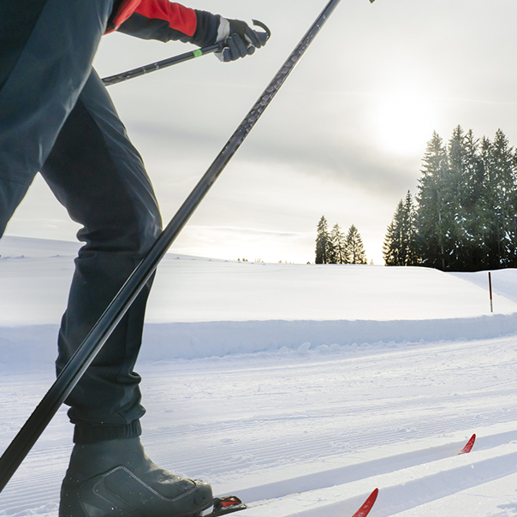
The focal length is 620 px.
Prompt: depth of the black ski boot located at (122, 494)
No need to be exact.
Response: 1.04 m

